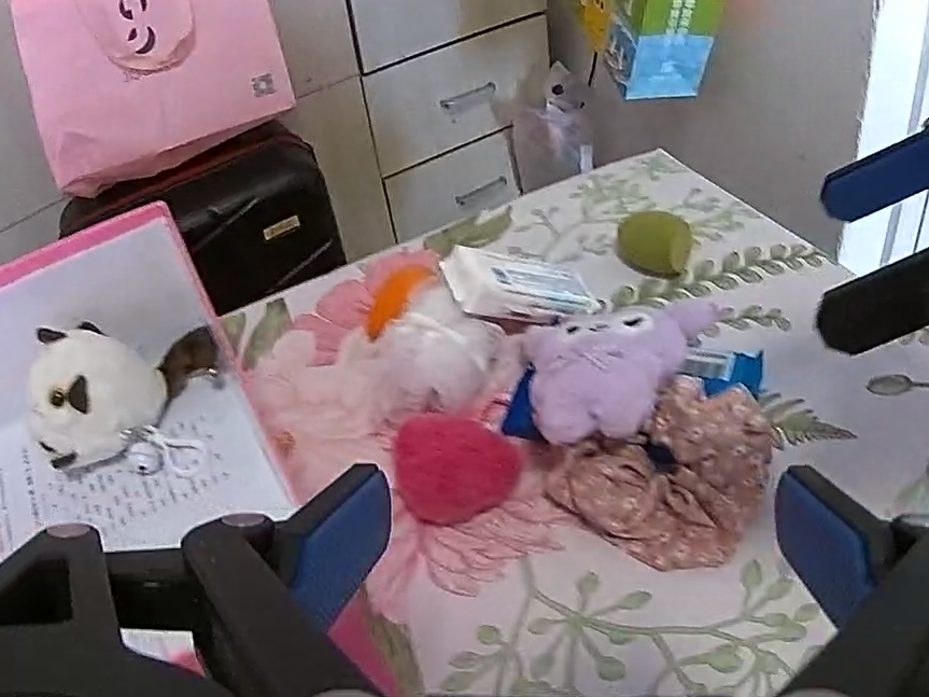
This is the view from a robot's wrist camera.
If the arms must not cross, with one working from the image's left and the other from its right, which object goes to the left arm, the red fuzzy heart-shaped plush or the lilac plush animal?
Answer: The red fuzzy heart-shaped plush
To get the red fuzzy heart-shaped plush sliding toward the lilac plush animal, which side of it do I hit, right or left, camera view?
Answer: Left
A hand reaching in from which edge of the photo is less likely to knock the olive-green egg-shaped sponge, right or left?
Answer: Left
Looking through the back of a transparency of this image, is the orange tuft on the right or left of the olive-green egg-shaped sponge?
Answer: Right
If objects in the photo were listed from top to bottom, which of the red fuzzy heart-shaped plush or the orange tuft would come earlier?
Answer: The orange tuft
